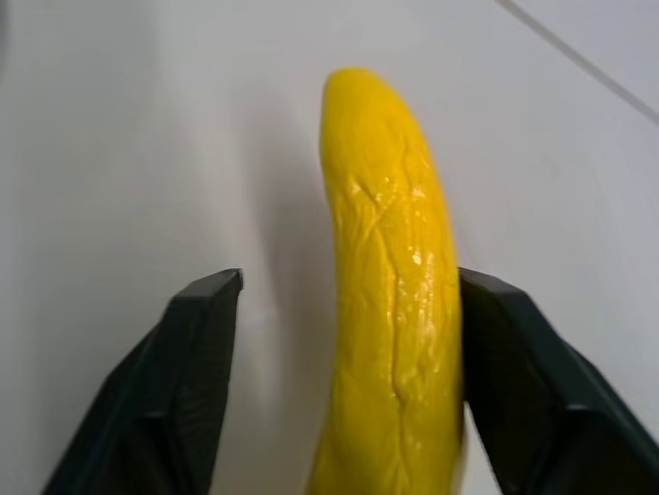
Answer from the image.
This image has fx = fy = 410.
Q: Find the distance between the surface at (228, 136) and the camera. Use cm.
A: I'd estimate 14.1 cm.
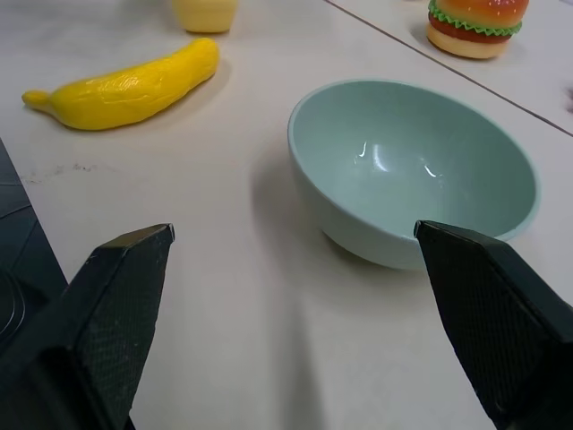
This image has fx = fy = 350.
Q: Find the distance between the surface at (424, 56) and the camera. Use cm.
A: I'd estimate 37.5 cm.
